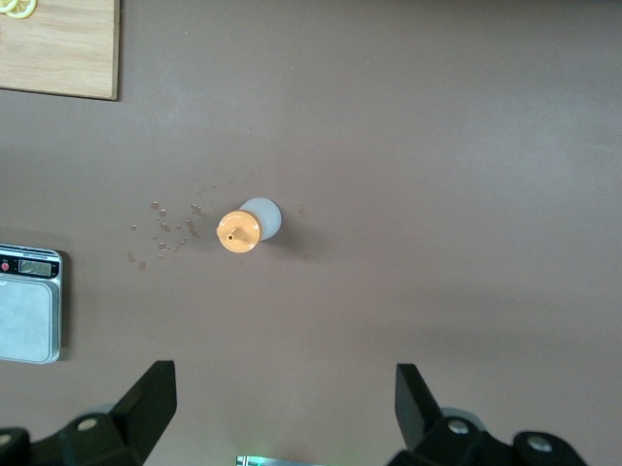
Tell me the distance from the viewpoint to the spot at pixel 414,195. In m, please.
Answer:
0.613 m
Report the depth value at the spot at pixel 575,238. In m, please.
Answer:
0.614 m
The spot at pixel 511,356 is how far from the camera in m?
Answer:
0.648 m
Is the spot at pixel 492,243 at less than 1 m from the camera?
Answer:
yes
